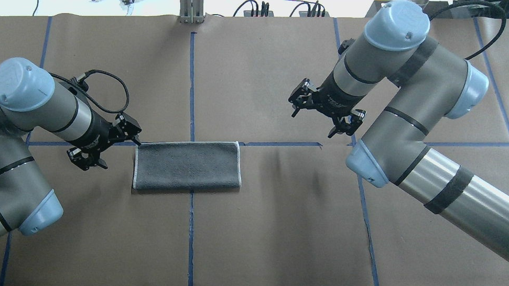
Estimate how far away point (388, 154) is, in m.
0.557
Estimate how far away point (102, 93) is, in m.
0.942
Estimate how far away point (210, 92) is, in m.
0.946
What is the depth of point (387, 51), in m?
0.535
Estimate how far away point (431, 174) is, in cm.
53.4
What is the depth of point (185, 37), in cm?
101.5
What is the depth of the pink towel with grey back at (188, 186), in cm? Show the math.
Opposite edges: (134, 188), (241, 185)
Real size: about 24.7 cm
Apparent size = sqrt((241 - 134)^2 + (188 - 185)^2) = 107 px
Focal length: about 370 px
Depth = focal length * real size / apparent size = 370 * 24.7 / 107 = 85.4 cm
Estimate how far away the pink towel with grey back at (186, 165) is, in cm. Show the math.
Opposite edges: (133, 165), (240, 165)
Real size: about 25.1 cm
Apparent size = 240 - 133 = 107 px
Depth = focal length * real size / apparent size = 370 * 25.1 / 107 = 86.8 cm
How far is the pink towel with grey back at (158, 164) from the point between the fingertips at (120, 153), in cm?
9.5
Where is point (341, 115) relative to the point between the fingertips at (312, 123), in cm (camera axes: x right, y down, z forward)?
3.3, -0.1, -8.6
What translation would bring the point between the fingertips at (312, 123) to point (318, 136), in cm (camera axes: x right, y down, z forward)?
4.2, 1.7, 8.6
